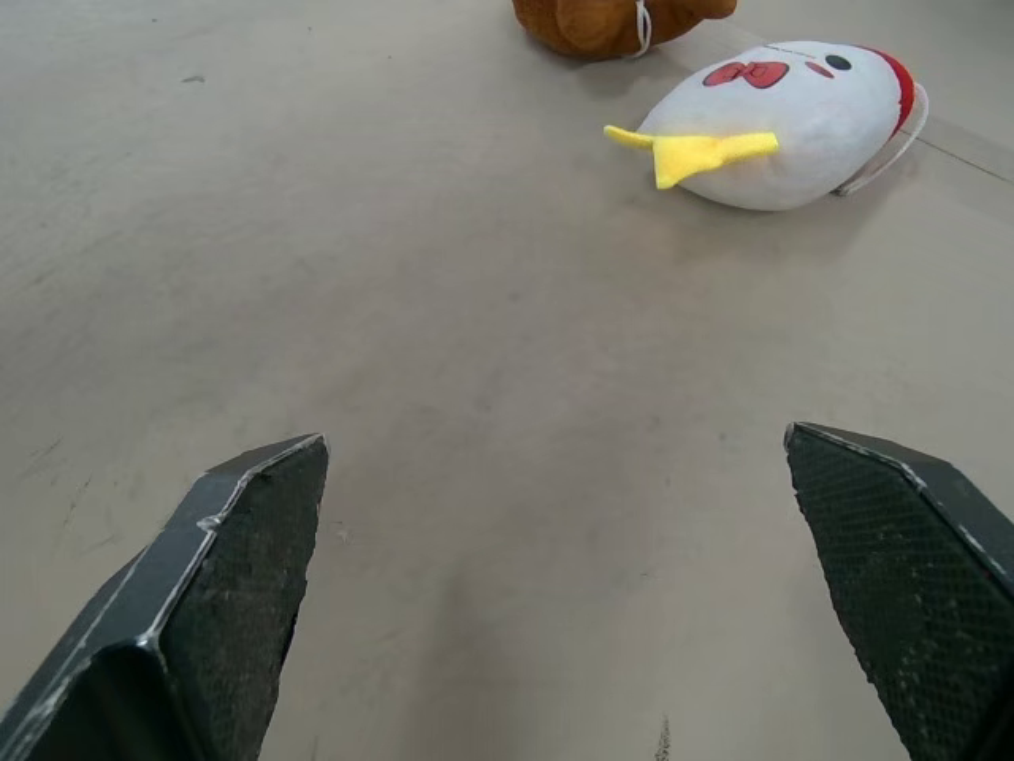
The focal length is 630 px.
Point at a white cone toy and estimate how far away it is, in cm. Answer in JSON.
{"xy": [778, 124], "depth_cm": 19.4}
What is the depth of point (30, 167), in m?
0.21
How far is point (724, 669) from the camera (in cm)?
12.8
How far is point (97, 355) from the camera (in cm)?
16.8
